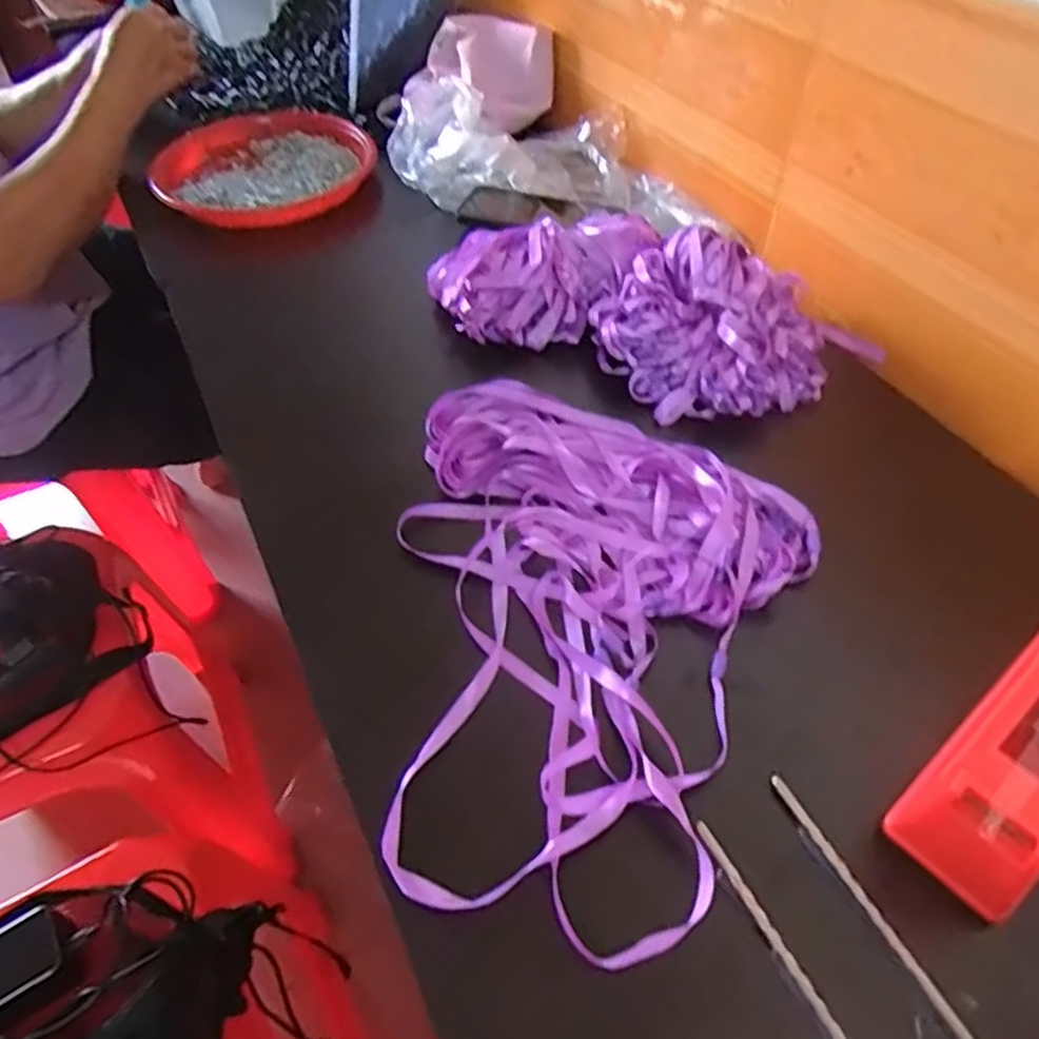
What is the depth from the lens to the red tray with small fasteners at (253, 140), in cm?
87.3
